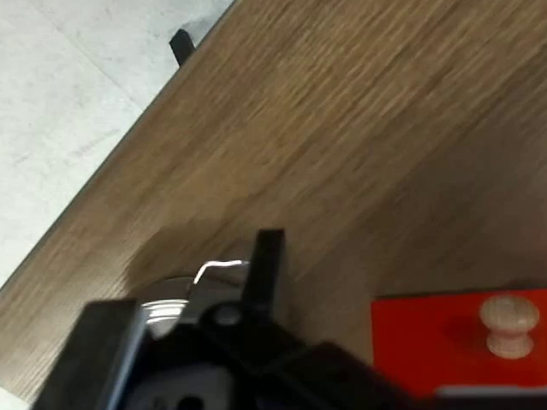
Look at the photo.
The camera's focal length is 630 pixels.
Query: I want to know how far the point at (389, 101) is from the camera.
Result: 10.7 inches.
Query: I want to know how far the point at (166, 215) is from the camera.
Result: 12.3 inches.
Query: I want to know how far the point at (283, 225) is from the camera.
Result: 12.1 inches.
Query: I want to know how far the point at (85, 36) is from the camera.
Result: 40.9 inches.
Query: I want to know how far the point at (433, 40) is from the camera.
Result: 10.2 inches.
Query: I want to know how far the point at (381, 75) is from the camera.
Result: 10.6 inches.
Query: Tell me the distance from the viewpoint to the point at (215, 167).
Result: 11.7 inches.
